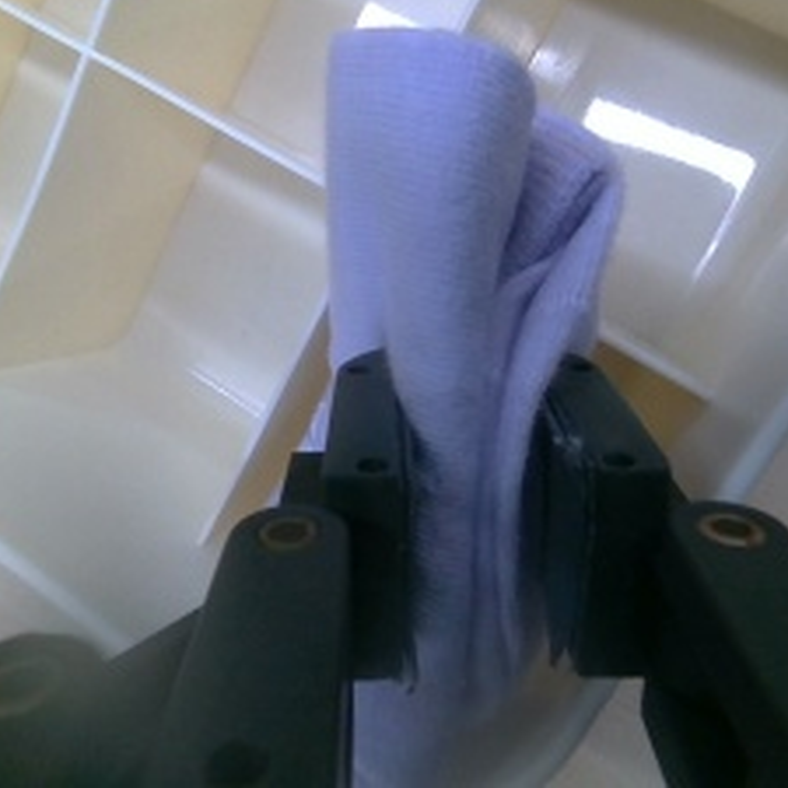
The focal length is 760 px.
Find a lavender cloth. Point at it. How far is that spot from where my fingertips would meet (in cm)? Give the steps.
Where the fingertips would meet: pixel (455, 412), depth ~ 11.2 cm
Lavender cloth: pixel (474, 187), depth ~ 8.5 cm
Forward = object depth - fingertip depth = 8.5 - 11.2 = -2.7 cm
Right of the fingertips ~ 0.0 cm
Down from the fingertips ~ -2.7 cm
Total distance = sqrt(forward**2 + right**2 + down**2) = sqrt((-2.7)**2 + 0.0**2 + (-2.7)**2) = 3.8 cm
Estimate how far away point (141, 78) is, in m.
0.127
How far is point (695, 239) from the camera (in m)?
0.149
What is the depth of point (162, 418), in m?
0.163
